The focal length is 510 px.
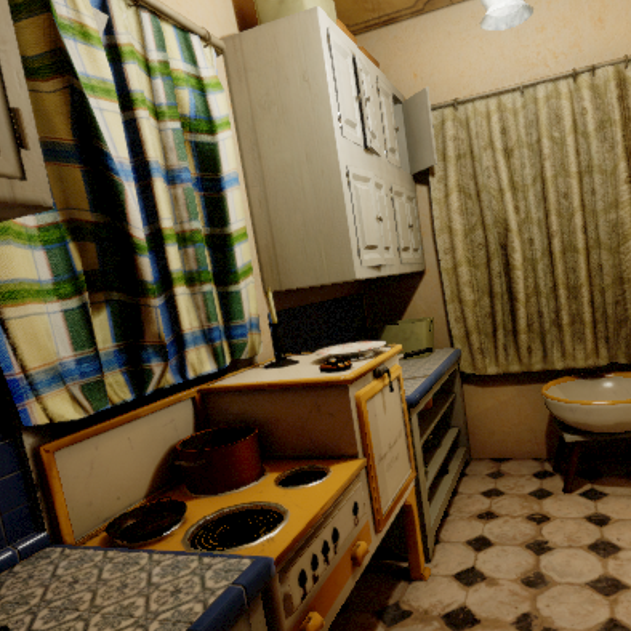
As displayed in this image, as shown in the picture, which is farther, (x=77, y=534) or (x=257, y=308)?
(x=257, y=308)

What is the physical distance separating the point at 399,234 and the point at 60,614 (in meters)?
2.37

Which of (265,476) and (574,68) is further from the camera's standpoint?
(574,68)

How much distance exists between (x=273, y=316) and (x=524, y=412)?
6.69 feet

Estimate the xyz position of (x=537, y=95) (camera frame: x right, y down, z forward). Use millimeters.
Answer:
(1310, -1283, 2962)

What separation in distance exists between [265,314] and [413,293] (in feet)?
4.60

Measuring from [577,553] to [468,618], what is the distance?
2.15 feet

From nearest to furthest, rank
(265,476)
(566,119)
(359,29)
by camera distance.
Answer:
1. (265,476)
2. (566,119)
3. (359,29)

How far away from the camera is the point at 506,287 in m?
3.10

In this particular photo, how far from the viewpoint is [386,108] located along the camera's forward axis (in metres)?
2.93

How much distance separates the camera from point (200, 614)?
90 centimetres

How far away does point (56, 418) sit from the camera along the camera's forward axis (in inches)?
54.3

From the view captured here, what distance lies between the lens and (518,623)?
1.77 metres

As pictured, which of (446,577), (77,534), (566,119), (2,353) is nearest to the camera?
(2,353)

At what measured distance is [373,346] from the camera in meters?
2.12

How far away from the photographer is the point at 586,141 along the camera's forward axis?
114 inches

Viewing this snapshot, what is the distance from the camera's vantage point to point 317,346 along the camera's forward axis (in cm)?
290

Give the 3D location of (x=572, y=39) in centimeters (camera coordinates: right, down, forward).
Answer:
(150, -160, 294)

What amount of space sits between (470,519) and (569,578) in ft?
2.27

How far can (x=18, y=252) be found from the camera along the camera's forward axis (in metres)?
1.36

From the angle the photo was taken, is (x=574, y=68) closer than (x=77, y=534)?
No

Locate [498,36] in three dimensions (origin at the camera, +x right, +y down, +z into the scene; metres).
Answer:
(1.12, -1.68, 3.11)

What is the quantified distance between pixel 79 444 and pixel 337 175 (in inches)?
56.7
